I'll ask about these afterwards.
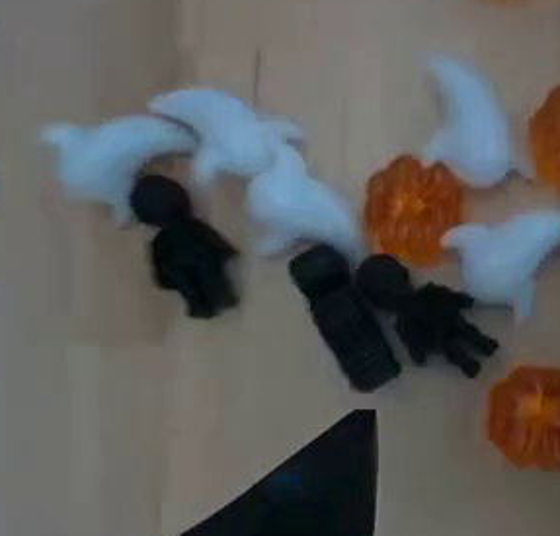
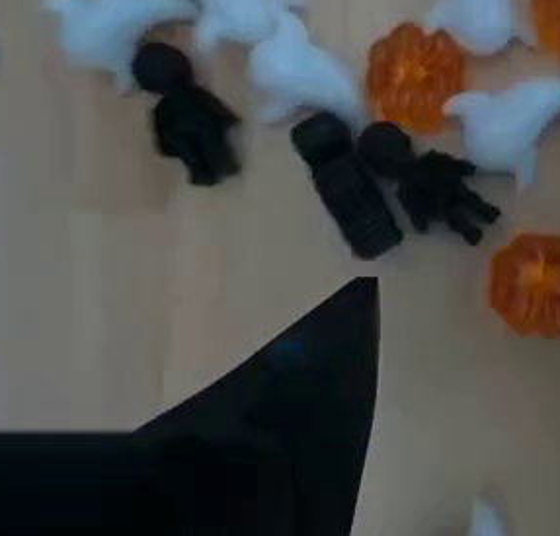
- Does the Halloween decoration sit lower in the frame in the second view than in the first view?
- No.
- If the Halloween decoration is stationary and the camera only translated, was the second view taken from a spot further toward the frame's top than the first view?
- No.
